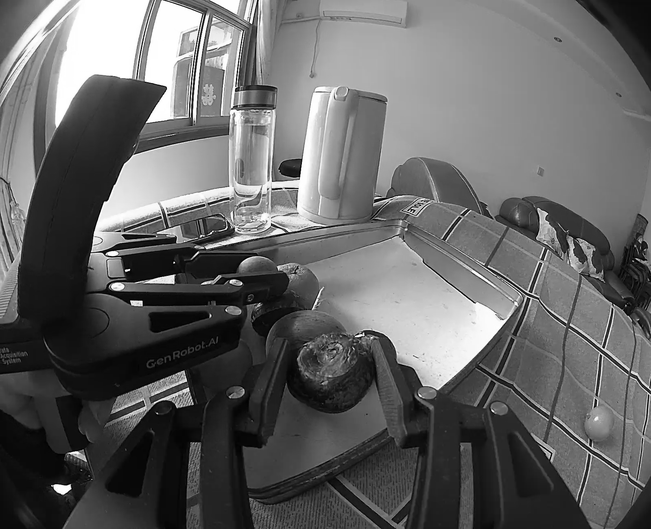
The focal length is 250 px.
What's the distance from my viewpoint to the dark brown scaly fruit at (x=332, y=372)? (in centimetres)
10.4 cm
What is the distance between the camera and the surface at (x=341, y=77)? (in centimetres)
178.9 cm
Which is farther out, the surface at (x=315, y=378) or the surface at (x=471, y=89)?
the surface at (x=471, y=89)
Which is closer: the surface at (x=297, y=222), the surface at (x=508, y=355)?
the surface at (x=508, y=355)
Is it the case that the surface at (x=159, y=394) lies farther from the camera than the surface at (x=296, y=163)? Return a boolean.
false
